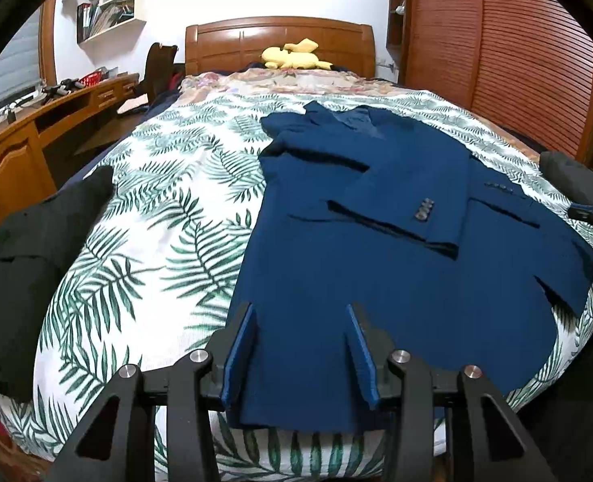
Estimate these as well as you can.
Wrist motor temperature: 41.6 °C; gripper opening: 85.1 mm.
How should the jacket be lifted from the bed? Gently by the shoulders, avoiding creases.
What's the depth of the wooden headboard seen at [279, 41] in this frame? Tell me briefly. About 1.325 m.
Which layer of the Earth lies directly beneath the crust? The mantle lies directly beneath the Earth's crust.
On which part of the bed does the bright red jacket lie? The jacket lying on the bed is dark blue rather than bright red.
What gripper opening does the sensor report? The sensor reports a gripper opening of 85.1 mm.
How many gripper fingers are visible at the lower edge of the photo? Two gripper fingers are visible.
